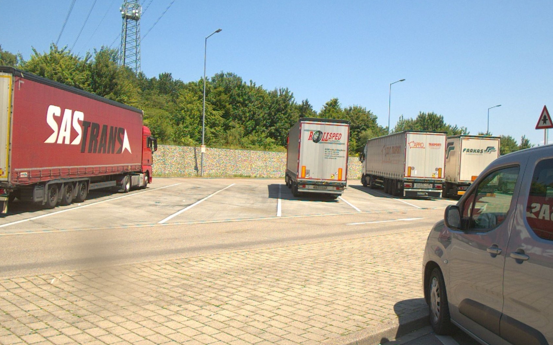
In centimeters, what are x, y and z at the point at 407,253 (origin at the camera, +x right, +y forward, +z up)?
(238, 954, -140)

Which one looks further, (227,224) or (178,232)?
(227,224)

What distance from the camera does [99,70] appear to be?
44245 millimetres

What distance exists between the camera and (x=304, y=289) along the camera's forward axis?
6.49 metres

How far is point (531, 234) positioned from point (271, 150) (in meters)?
53.7

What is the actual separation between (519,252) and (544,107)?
15.3 metres

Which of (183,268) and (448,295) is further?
(183,268)

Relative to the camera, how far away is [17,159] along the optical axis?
49.9ft

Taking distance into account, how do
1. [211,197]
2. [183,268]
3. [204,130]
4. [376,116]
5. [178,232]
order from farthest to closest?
1. [376,116]
2. [204,130]
3. [211,197]
4. [178,232]
5. [183,268]

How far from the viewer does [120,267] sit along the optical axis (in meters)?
7.42

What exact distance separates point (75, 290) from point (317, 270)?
130 inches

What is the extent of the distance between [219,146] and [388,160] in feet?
68.3

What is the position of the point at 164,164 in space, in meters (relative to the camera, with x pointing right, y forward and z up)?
(-9.70, 46.12, 0.67)

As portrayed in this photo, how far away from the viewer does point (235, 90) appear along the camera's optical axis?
5755cm

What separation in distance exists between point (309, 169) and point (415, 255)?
57.5 feet

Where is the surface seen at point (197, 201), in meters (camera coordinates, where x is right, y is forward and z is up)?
(-3.50, 23.38, -1.21)

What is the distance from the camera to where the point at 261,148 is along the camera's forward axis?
5767 centimetres

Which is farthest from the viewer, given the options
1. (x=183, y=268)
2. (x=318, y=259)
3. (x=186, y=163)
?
(x=186, y=163)

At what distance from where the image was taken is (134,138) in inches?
1057

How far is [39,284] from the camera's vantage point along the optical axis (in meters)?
6.35

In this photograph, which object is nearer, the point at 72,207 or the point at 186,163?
the point at 72,207

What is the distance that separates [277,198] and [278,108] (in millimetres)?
33962

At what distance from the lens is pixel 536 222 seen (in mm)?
3601
